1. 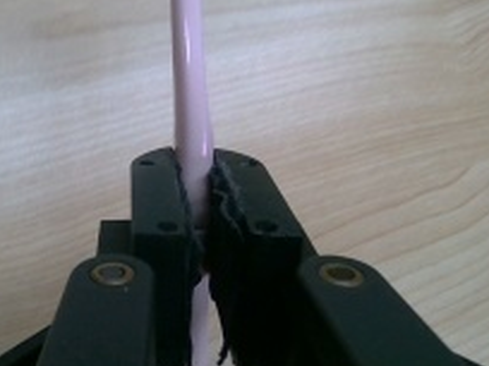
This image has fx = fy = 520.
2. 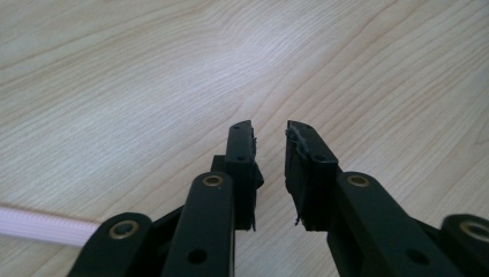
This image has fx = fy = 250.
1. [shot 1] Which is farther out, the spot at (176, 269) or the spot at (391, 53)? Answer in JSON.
{"value": "spot at (391, 53)"}
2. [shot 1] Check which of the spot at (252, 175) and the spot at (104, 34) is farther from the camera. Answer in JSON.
{"value": "spot at (104, 34)"}
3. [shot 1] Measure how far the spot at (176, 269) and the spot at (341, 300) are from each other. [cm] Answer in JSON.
{"value_cm": 2.4}
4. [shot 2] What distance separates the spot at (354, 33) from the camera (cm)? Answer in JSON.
{"value_cm": 17.9}
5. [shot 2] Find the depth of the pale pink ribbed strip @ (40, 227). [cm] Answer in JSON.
{"value_cm": 12.5}
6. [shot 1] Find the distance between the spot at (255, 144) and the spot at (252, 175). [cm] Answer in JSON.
{"value_cm": 9.5}
